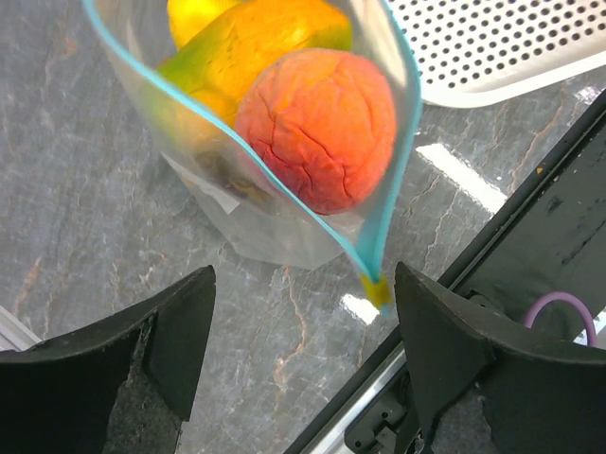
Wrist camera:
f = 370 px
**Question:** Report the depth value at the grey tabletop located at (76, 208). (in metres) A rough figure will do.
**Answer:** Somewhere near 0.38 m.

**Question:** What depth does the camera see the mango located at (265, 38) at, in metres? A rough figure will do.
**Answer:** Looks like 0.16 m.

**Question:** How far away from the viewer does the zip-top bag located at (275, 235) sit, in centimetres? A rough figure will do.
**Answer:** 37 cm or so.

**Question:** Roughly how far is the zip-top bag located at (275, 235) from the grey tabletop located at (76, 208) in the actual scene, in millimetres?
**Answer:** It comes to 210 mm.

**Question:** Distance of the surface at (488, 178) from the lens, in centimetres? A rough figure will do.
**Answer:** Maybe 35 cm.

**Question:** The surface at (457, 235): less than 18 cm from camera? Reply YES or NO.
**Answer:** NO.

